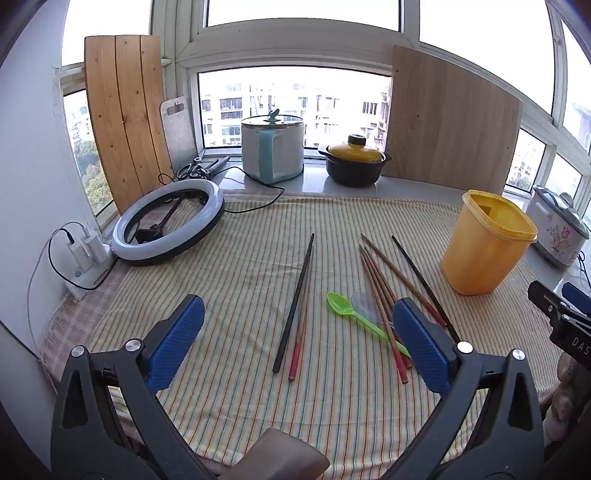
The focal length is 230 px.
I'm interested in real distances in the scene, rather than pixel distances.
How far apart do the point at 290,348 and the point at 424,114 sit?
26.33 inches

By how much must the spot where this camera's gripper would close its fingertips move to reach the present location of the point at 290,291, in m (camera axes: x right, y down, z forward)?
(-0.007, 0.044, 0.175)

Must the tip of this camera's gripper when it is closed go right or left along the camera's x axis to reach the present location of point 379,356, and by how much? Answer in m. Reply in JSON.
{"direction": "right", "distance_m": 0.099}

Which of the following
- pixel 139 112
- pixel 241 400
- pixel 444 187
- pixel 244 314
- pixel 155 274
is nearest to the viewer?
pixel 241 400

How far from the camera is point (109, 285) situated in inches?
10.97

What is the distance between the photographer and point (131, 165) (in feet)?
1.34

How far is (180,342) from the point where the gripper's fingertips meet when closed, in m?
0.07

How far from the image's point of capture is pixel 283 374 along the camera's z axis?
8.38 inches

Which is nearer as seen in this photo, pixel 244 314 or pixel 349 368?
pixel 349 368

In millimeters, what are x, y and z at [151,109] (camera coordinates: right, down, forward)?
(-371, -317, 433)

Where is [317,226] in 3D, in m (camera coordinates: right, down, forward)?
(0.039, -0.013, 0.422)

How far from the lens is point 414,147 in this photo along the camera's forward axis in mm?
581

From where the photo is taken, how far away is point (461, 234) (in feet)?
0.91

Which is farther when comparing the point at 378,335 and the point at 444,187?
the point at 444,187

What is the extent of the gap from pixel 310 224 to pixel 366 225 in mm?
112

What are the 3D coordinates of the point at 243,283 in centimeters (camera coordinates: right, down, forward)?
(-7.5, 7.0, 31.3)

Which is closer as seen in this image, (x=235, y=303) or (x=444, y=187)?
(x=235, y=303)

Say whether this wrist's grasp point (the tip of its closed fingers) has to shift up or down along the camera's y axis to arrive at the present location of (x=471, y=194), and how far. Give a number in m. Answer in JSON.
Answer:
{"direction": "up", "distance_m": 0.096}

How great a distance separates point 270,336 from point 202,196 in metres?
0.34

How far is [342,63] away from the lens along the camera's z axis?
51.0 cm

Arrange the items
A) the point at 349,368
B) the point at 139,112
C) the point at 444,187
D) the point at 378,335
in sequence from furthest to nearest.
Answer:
the point at 444,187 > the point at 139,112 > the point at 378,335 > the point at 349,368

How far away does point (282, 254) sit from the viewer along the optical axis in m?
0.36

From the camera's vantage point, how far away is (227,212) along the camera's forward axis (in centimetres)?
44.6

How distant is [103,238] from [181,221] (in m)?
0.20

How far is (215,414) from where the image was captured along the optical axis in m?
0.17

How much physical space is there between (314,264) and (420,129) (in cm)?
52.4

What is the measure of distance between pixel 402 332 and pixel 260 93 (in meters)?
0.74
